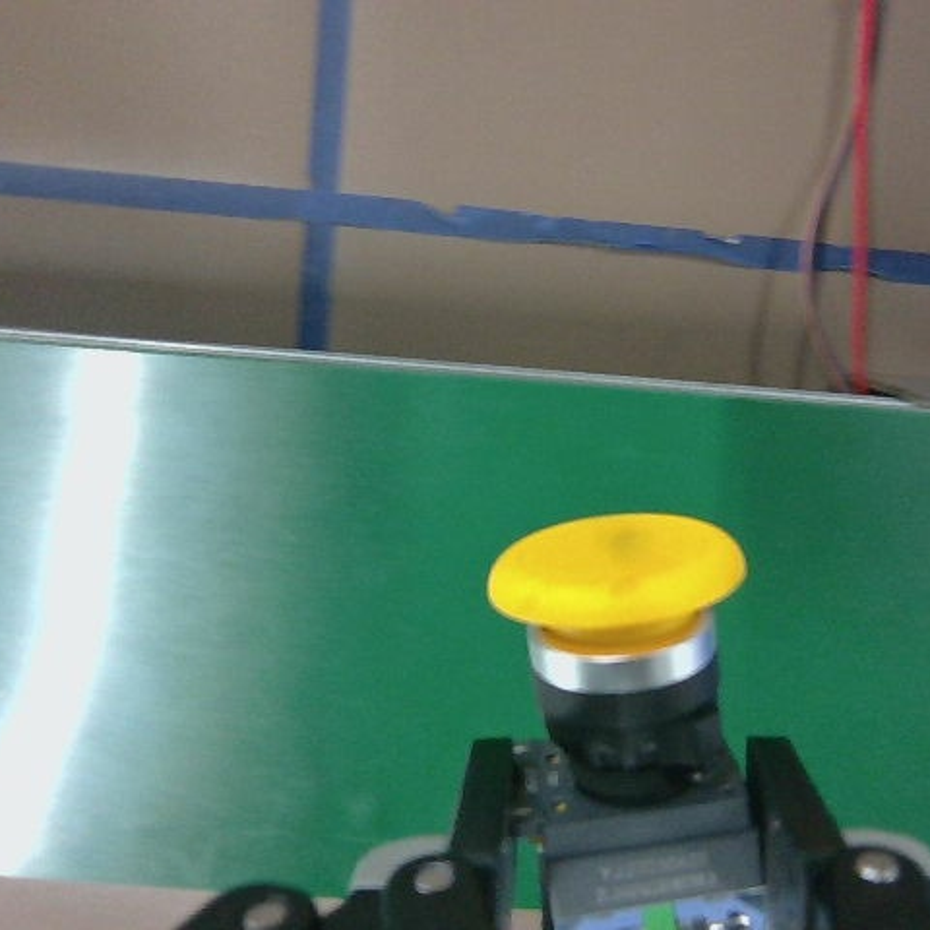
Jaw opening for the yellow button located at 620,582?
Just about 0.042 meters.

Out of the yellow button located at 620,582 and the green conveyor located at 229,657, which is closer in?
The nearer one is the yellow button.

